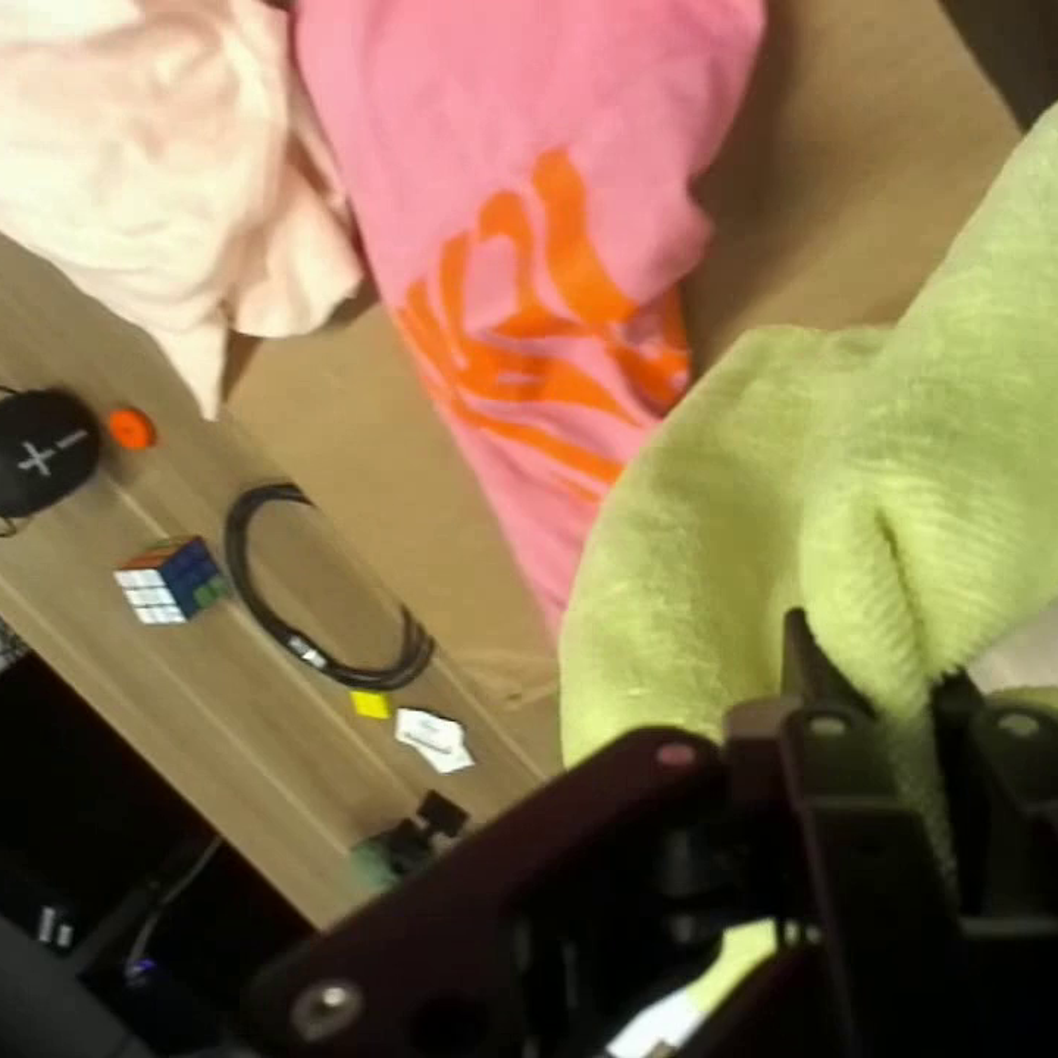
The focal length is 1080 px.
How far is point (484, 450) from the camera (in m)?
0.422
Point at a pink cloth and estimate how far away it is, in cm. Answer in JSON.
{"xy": [545, 118], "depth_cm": 34.5}
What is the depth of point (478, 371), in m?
0.382
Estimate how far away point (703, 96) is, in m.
0.311
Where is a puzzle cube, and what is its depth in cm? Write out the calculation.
Pixel: (171, 579)
Edges: (130, 607), (214, 560)
Size in pixels = √((214 − 130)² + (607 − 560)²) = 96 px
True size ≈ 8.7 cm
Depth = focal length × true size ÷ size in pixels = 1080 × 8.7 ÷ 96 = 97.9 cm
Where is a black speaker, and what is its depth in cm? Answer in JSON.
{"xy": [19, 454], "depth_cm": 90.2}
